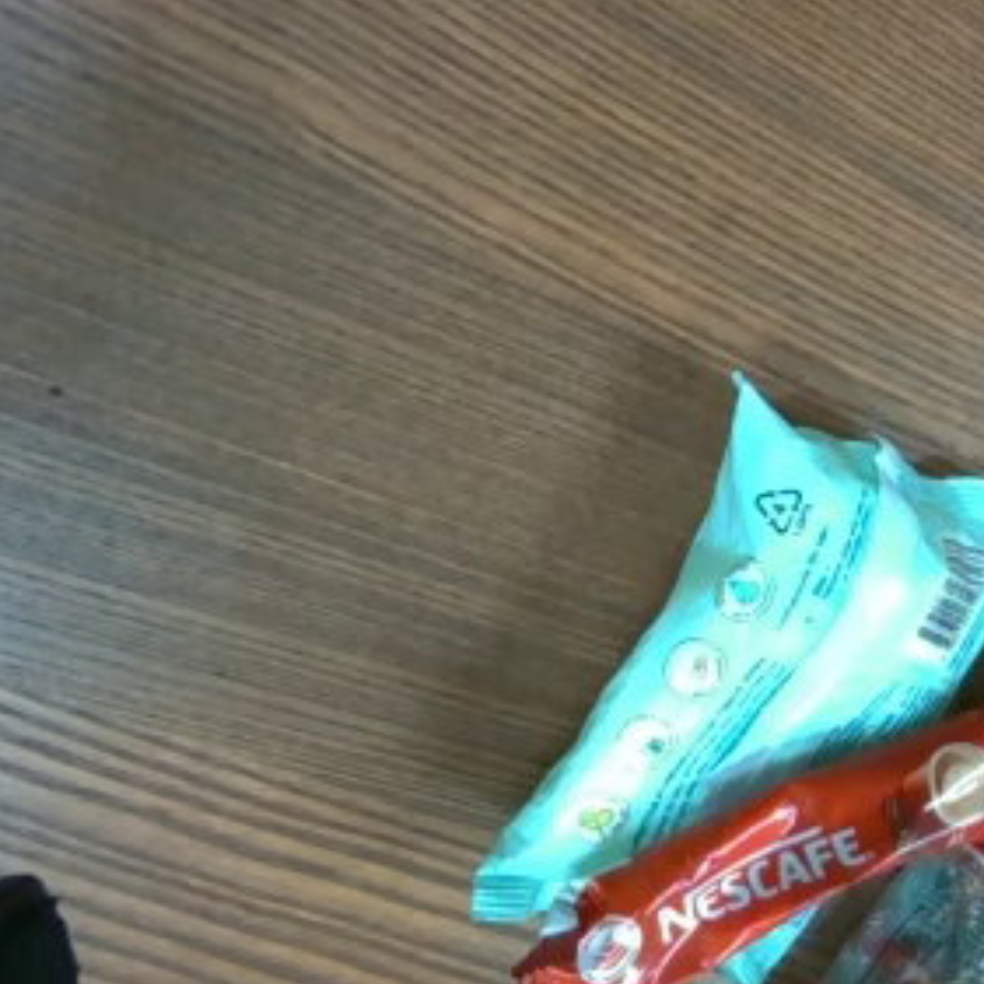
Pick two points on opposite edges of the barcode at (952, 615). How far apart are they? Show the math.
Real size ≈ 2.3 cm
Edge pixels: (943, 653), (970, 548)
Size in pixels = √((970 − 943)² + (653 − 548)²) = 108 px
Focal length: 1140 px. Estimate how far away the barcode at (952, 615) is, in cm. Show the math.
Depth = focal length × real size ÷ size in pixels = 1140 × 2.3 ÷ 108 = 24.3 cm
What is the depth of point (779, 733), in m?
0.236
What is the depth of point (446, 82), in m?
0.213
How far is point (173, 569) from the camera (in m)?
0.228
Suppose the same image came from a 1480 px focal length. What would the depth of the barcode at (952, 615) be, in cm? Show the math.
Depth = focal length × real size ÷ size in pixels = 1480 × 2.3 ÷ 108 = 31.5 cm
